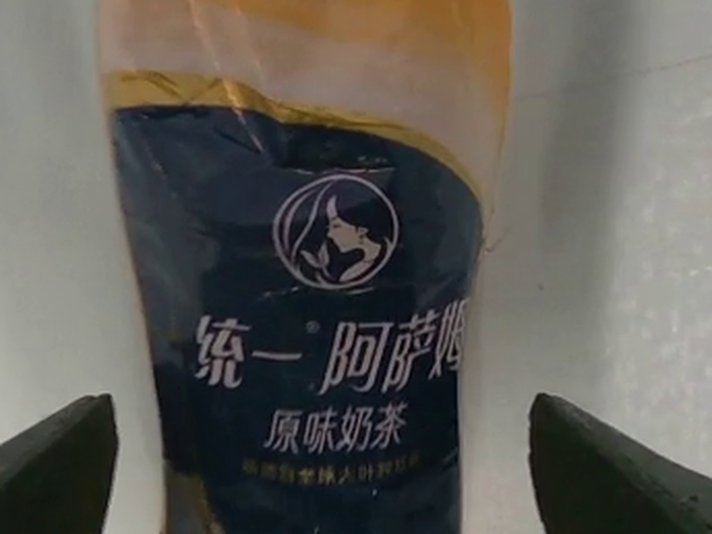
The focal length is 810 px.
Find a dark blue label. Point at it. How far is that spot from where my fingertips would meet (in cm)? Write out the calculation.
Where the fingertips would meet: at (319, 411), depth ≈ 14.9 cm
Dark blue label: at (305, 253), depth ≈ 11.1 cm
Forward = object depth − fingertip depth = 11.1 − 14.9 = -3.8 cm
Right of the fingertips ≈ -0.2 cm
Down from the fingertips ≈ -2.6 cm
Distance = √(forward² + right² + down²) = √((-3.8)² + (-0.2)² + (-2.6)²) = 4.6 cm
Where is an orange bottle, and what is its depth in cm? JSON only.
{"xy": [305, 5], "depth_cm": 10.2}
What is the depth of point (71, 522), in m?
0.12
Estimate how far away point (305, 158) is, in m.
0.11
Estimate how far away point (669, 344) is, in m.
0.17
